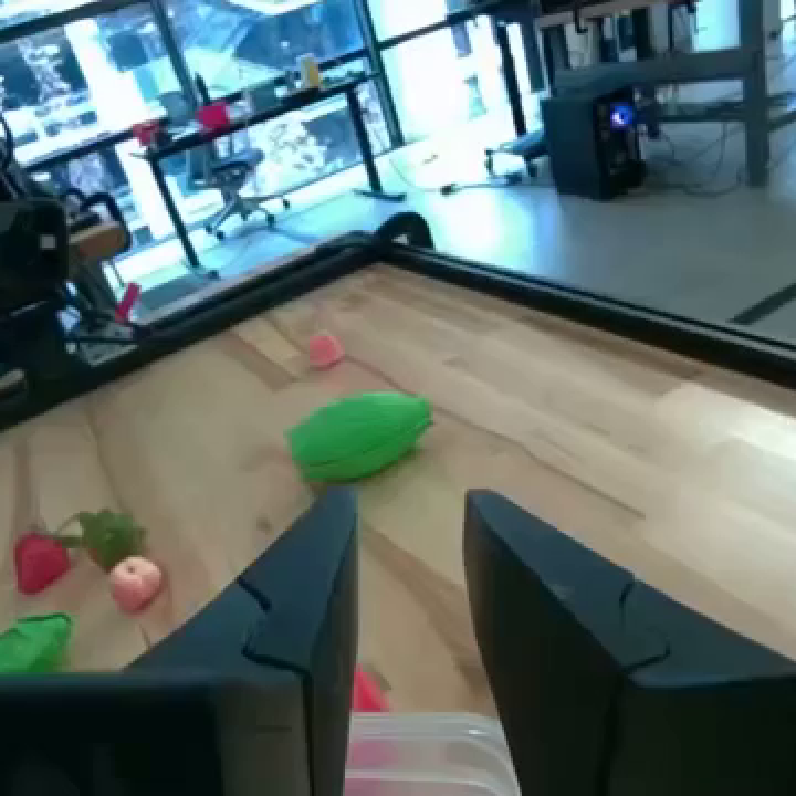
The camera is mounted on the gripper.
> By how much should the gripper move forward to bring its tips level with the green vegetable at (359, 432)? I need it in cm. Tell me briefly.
Approx. 29.9 cm.
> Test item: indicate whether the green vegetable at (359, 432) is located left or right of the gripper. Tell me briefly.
For the green vegetable at (359, 432), it's left.
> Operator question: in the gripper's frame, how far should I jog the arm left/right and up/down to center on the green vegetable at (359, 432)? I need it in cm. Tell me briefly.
Shift 1.3 cm left and 11.3 cm down.
